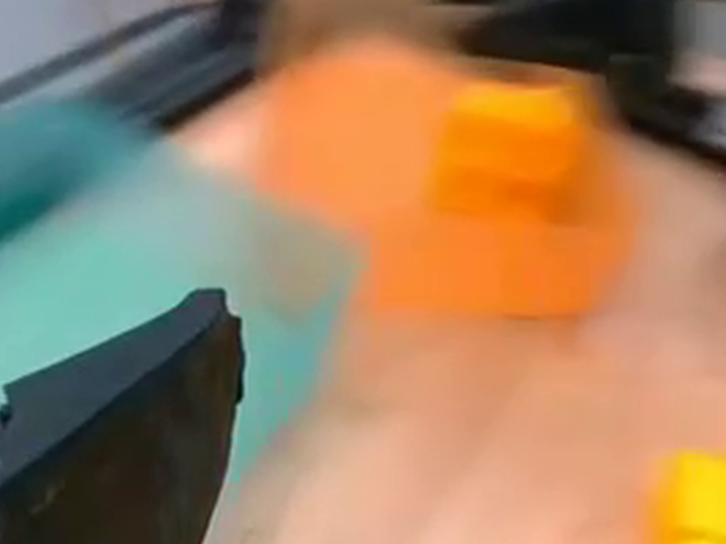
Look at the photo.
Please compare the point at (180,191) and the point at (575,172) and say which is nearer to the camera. the point at (180,191)
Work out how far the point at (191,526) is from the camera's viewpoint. ~9.8 cm
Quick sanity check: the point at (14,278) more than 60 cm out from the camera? nope
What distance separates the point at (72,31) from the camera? ~222.9 cm
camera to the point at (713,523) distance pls ~33.7 cm
